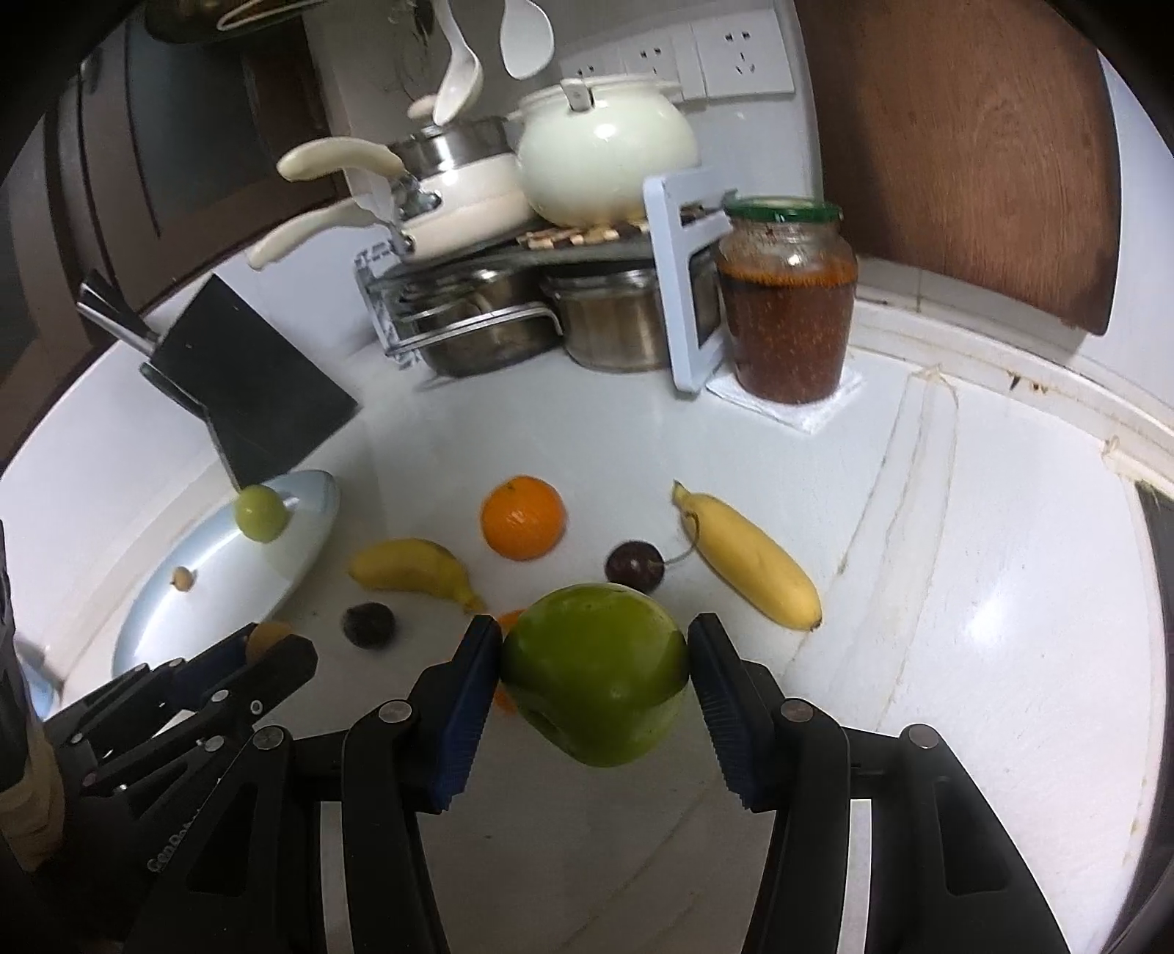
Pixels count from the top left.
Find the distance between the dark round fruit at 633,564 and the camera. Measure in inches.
The dark round fruit at 633,564 is at a depth of 8.2 inches.
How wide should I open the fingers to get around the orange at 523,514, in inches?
Edge to edge, the orange at 523,514 spans 1.8 inches.
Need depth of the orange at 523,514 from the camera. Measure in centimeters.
The camera sees the orange at 523,514 at a depth of 23.5 centimeters.
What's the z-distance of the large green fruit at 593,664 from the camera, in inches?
The camera sees the large green fruit at 593,664 at a depth of 3.9 inches.
